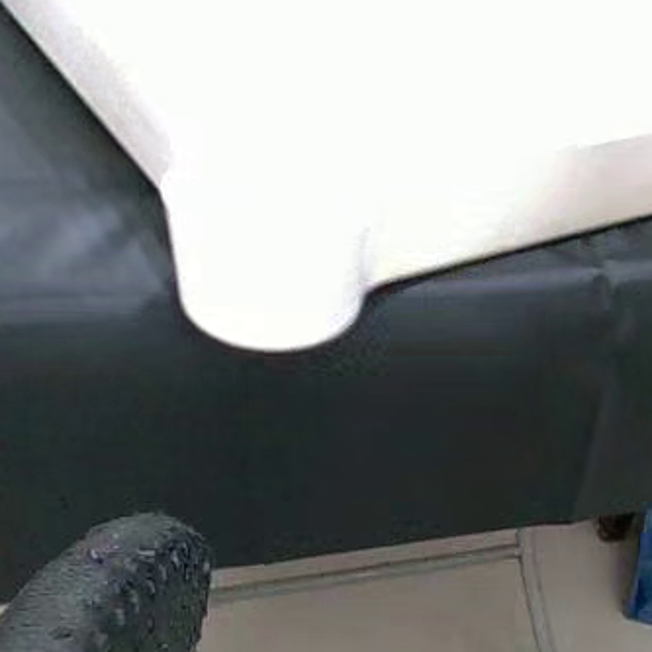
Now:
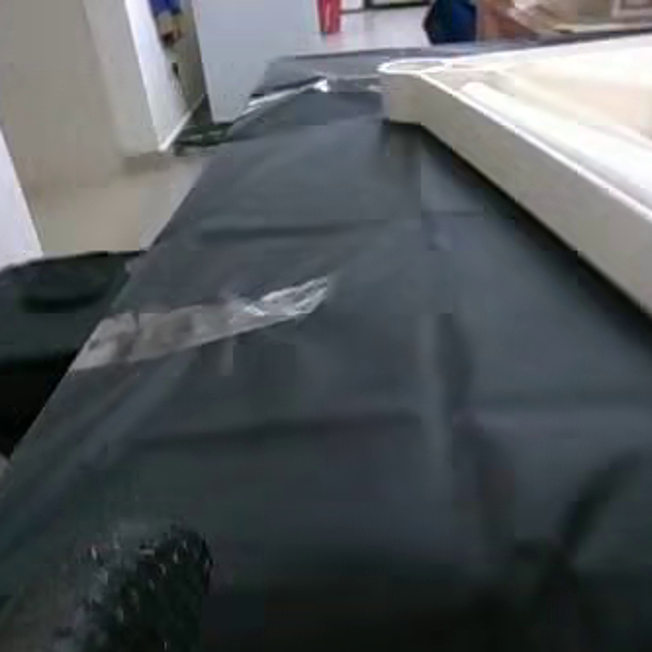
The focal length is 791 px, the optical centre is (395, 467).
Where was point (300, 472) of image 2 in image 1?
out of view
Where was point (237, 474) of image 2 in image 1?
out of view
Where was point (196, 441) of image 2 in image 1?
out of view
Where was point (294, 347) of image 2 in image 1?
out of view
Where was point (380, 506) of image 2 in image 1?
out of view
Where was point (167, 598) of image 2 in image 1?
on the gripper
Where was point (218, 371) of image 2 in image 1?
out of view
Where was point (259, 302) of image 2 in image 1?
out of view
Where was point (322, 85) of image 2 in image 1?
out of view
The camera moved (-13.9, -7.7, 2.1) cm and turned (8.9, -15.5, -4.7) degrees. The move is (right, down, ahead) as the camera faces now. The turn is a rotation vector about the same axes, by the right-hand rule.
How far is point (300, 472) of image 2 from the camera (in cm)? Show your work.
Match in image 1: out of view, so can't triangulate
Depth ≈ 27.3 cm
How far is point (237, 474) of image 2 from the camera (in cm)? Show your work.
Match in image 1: out of view, so can't triangulate
Depth ≈ 27.3 cm
